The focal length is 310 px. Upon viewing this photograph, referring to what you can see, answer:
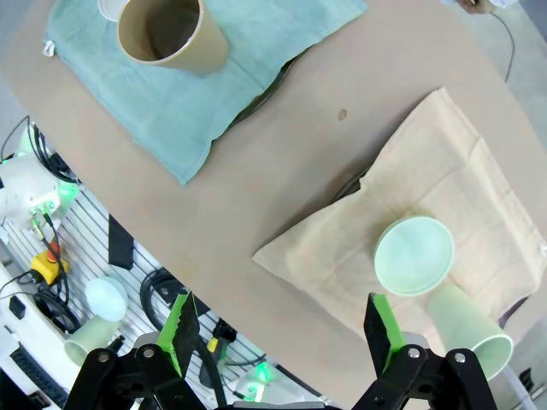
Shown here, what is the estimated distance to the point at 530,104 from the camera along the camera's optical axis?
1.09 metres

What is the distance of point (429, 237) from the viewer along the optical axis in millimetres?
388

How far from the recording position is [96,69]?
0.38 m

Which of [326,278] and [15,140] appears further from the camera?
[15,140]

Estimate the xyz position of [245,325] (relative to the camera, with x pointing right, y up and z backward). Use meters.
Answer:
(-0.053, -0.189, -0.495)

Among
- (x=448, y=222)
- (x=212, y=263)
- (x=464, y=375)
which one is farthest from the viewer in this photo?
(x=212, y=263)

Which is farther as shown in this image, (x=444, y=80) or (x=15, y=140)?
(x=15, y=140)

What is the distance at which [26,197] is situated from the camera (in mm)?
504

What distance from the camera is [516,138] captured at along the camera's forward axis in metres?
0.37

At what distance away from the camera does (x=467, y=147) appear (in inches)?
15.07

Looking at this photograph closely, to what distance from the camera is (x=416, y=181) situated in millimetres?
393

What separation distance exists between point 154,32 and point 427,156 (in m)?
0.38

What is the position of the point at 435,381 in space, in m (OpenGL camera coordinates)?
(0.052, -0.056, -0.083)

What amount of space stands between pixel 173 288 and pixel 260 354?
0.26 meters

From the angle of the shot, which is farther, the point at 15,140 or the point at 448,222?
the point at 15,140

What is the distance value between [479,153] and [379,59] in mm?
200

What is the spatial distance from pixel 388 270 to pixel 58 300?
0.78 meters

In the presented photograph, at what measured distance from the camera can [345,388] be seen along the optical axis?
52.6 centimetres

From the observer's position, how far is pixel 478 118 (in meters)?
0.37

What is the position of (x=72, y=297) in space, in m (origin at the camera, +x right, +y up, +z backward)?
(-0.554, -0.230, -0.687)

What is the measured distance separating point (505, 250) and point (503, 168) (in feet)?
0.45

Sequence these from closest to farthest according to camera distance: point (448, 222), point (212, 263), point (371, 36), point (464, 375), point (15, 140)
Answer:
point (464, 375) → point (371, 36) → point (448, 222) → point (212, 263) → point (15, 140)

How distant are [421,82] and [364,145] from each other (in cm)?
12.4
